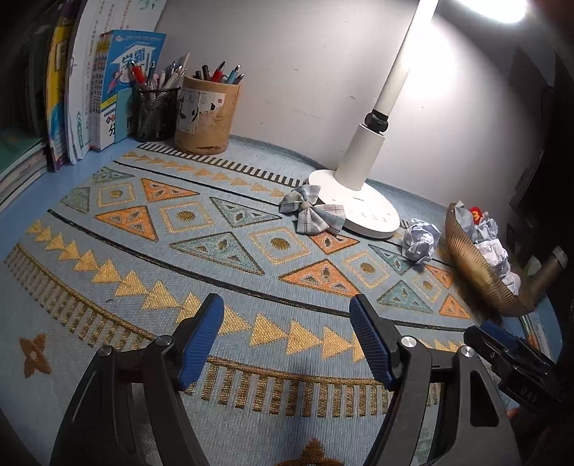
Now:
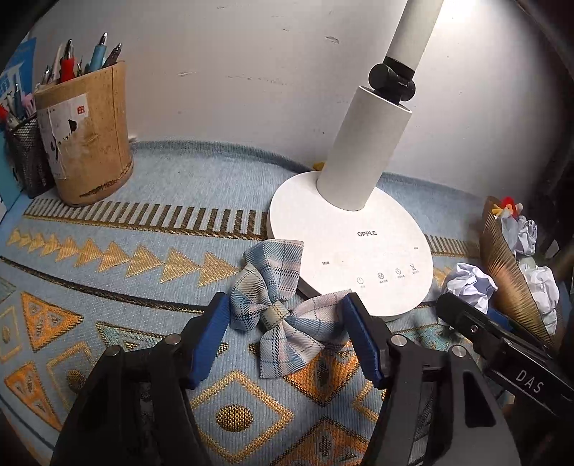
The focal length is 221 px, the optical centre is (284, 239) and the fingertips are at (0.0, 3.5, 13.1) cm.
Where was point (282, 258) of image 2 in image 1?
[310, 191]
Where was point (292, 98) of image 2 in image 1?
[326, 128]
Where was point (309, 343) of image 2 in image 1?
[321, 220]
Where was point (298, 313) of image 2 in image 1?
[316, 207]
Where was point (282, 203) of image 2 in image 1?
[315, 177]
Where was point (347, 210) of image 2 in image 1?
[349, 189]
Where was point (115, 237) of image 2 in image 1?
[222, 171]
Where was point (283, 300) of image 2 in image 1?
[310, 202]
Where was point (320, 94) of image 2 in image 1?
[341, 128]
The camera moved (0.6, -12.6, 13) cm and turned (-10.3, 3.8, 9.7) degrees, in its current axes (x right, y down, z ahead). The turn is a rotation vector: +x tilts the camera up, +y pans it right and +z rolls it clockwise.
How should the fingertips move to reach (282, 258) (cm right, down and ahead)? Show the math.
Match in image 1: (310, 191)
Lens distortion: small
Corrected for the turn = (310, 191) rotated by (10.3, -3.8, -9.7) degrees = (284, 145)
Parallax in y = 145 - 258 = -113 px
Pixels from centre = 145 - 239 = -94 px
Depth = (focal length · move down - pixels from centre · move ahead) / parallax = (221 · (-12.6) - (-94) · 13) / (-113) = (-2784.6 - (-1222)) / (-113) = -1562.6 / (-113) = 13.8 cm
Right of the camera = (x - centre x) · depth / focal length = (282 - 284) · 13.8 / 221 = -0.1 cm
Down from the camera = (y - centre y) · depth / focal length = (258 - 239) · 13.8 / 221 = 1.2 cm
From the fingertips = (right, down, depth) - fingertips = (-0.1, 1.2, 13.8) - (0.0, 3.5, 13.1) = (-0.1, -2.3, 0.7) cm
Would closing now pinch that exact spot? no
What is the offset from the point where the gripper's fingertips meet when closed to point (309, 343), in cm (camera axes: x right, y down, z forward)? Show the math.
Match in image 1: (321, 220)
Lens distortion: small
Corrected for the turn = (321, 220) rotated by (10.3, -3.8, -9.7) degrees = (300, 174)
Parallax in y = 174 - 343 = -169 px
Pixels from centre = 174 - 239 = -65 px
Depth = (focal length · move down - pixels from centre · move ahead) / parallax = (221 · (-12.6) - (-65) · 13) / (-169) = (-2784.6 - (-845)) / (-169) = -1939.6 / (-169) = 11.5 cm
Right of the camera ≈ 1.4 cm
Down from the camera ≈ 5.9 cm
From the fingertips = (right, down, depth) - fingertips = (1.4, 5.9, 11.5) - (0.0, 3.5, 13.1) = (1.4, 2.4, -1.6) cm
Would closing now pinch that exact spot? no
